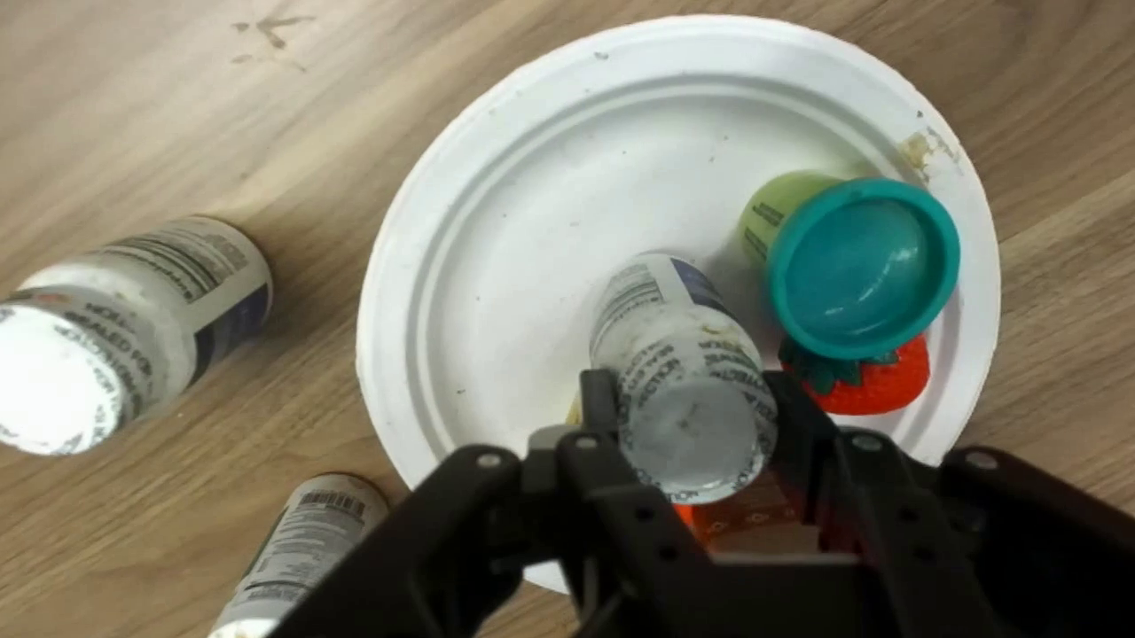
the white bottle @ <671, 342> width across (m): 0.037
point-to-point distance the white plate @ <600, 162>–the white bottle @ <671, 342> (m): 0.084
